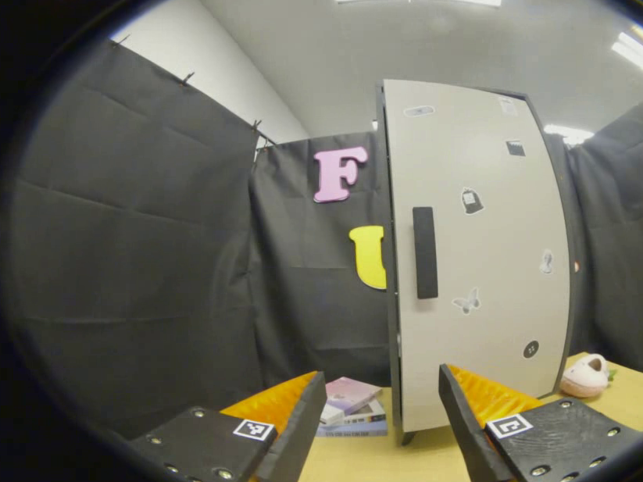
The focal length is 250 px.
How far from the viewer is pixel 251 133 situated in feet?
4.534

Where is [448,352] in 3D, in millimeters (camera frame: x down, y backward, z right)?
(236, -368, 219)

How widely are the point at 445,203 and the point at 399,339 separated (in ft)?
0.981

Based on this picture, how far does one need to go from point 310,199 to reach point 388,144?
0.792m

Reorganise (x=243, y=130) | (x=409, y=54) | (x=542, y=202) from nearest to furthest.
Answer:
(x=542, y=202) < (x=243, y=130) < (x=409, y=54)

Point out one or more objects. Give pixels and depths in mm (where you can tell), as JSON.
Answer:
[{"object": "black handle", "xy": [425, 252], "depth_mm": 392}, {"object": "pink slipper", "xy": [585, 377]}]

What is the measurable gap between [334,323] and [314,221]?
541 mm

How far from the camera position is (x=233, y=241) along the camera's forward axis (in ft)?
3.725

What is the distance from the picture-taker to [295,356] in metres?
1.020

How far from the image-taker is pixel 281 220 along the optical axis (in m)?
1.221

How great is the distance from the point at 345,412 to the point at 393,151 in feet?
2.426

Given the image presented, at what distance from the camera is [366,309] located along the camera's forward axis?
0.989m

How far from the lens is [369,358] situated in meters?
0.924

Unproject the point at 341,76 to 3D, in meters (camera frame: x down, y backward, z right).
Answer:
(-1.998, -2.130, 0.101)

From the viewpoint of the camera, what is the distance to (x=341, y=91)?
2.389 m

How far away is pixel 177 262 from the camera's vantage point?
2.733 ft

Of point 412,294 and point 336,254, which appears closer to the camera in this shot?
point 412,294

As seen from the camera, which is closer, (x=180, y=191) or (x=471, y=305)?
(x=471, y=305)
